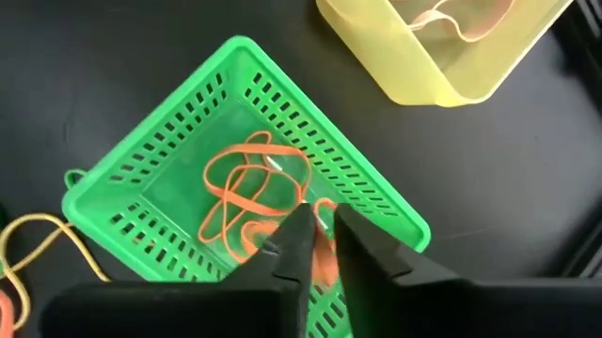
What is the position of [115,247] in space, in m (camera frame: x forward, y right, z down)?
(0.131, -0.080, 0.035)

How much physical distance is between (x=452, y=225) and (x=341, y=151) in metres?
0.142

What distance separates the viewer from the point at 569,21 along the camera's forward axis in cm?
27.4

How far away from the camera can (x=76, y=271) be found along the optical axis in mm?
176

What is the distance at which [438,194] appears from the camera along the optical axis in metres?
0.243

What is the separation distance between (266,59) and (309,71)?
0.072 meters

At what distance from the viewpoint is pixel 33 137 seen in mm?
170

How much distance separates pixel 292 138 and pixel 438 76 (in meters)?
0.090

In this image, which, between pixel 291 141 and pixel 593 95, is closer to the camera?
pixel 291 141

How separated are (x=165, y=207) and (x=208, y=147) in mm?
45

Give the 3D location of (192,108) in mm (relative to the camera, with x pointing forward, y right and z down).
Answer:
(159, -56, -31)

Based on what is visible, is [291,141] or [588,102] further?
[588,102]

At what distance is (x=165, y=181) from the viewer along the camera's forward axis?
0.610 ft

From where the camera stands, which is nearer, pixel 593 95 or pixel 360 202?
pixel 360 202

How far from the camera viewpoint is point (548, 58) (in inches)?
10.73

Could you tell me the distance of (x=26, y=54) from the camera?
169mm

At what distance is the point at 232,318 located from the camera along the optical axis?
1.36 inches

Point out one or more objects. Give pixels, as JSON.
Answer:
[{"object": "green mesh basket", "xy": [169, 203]}, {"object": "orange rubber band", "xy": [324, 252]}]
